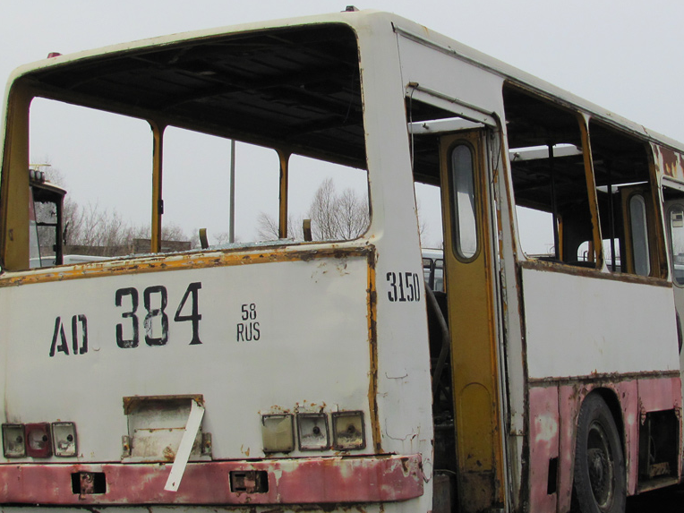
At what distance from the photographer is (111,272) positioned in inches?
215

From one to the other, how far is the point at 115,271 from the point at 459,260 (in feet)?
6.01

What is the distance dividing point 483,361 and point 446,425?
403mm

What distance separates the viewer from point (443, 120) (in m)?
6.02

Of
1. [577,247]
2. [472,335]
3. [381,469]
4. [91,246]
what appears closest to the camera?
[381,469]

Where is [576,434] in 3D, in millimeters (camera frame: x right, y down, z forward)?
(1399, 1064, 6511)

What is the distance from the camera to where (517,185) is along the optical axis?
7.05 metres

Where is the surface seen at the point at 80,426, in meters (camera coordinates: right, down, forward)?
(-1.30, 0.84, 5.48)

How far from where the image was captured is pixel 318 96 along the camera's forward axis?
256 inches

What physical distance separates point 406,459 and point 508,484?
118 centimetres

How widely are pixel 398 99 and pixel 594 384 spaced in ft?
8.60

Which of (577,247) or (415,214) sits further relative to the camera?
(577,247)

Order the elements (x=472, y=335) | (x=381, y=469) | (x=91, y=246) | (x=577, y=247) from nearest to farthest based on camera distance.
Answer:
(x=381, y=469)
(x=472, y=335)
(x=577, y=247)
(x=91, y=246)

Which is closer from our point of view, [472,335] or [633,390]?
[472,335]

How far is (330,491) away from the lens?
4.77 metres

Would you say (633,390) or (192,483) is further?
(633,390)

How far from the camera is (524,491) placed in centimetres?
583

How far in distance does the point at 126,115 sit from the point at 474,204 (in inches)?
81.6

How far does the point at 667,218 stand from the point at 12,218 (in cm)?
500

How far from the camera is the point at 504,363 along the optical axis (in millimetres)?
5837

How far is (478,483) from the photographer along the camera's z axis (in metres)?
5.75

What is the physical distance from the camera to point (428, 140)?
606 centimetres

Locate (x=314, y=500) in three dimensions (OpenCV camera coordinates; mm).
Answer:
(-119, 1064, 4791)
